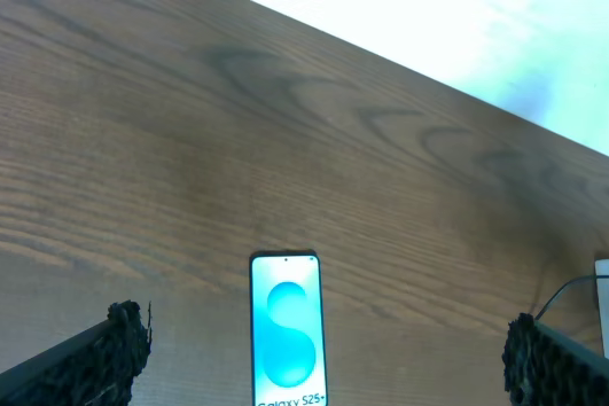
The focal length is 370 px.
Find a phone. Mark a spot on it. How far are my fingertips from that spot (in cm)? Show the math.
Where the fingertips would meet: at (322, 338), depth ≈ 9.5 cm
Phone: at (286, 303), depth ≈ 38.0 cm
Forward = object depth - fingertip depth = 38.0 - 9.5 = 28.5 cm
Right of the fingertips ≈ -4.0 cm
Down from the fingertips ≈ 6.5 cm
Total distance = sqrt(forward^2 + right^2 + down^2) = sqrt(28.5^2 + (-4.0)^2 + 6.5^2) = 29.5 cm
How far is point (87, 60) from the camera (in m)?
0.367
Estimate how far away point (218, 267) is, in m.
0.370
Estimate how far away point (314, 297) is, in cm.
39.3
